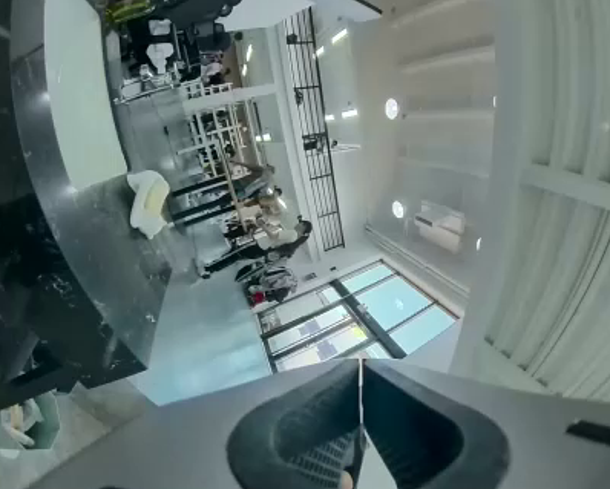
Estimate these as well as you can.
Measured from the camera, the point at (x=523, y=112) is 2.9 feet away.
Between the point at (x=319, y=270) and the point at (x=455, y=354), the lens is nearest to the point at (x=455, y=354).
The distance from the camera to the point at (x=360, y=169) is 22.8 feet.
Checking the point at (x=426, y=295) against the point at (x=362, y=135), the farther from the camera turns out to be the point at (x=362, y=135).
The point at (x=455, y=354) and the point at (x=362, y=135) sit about 19.8 feet from each other.
